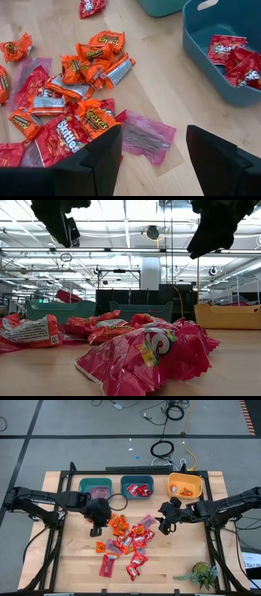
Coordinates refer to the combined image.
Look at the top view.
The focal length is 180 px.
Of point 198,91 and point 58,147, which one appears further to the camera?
point 198,91

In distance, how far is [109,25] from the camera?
396mm

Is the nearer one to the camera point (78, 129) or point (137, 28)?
point (78, 129)

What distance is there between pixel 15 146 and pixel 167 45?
1.056 ft

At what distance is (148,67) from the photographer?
0.338 m

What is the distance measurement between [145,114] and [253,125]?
0.580 ft

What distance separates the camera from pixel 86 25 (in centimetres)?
40.2

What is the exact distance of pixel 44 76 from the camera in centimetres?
32.9

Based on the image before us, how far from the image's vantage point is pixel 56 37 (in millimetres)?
390

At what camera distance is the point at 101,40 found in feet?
1.175

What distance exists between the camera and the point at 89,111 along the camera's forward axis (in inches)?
10.44

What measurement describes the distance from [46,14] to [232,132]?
0.469 m

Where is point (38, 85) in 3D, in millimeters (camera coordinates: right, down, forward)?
(-162, -21, 318)

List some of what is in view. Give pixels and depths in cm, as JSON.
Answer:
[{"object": "mauve wrapper", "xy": [145, 135], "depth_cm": 27.3}]

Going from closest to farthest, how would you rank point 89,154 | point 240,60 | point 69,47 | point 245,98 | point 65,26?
point 89,154
point 245,98
point 240,60
point 69,47
point 65,26

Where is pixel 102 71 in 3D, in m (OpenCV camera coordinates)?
(-0.048, -0.045, 0.307)

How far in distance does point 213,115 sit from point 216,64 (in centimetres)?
10.3

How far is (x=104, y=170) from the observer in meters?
0.070
